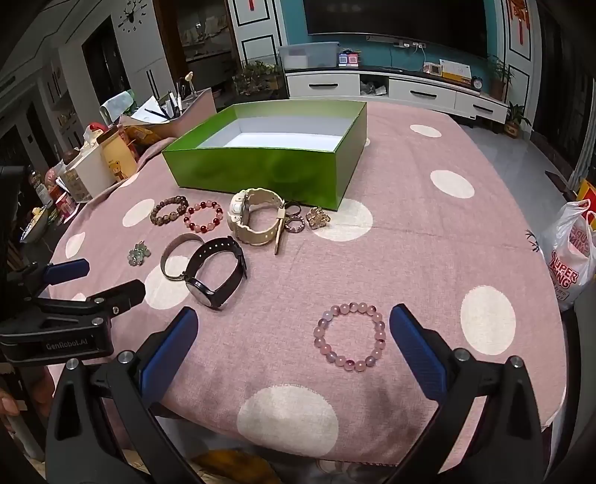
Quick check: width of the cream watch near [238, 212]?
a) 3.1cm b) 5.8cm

b) 5.8cm

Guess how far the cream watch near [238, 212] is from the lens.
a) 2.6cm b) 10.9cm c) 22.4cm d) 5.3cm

c) 22.4cm

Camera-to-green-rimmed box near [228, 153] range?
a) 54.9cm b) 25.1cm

b) 25.1cm

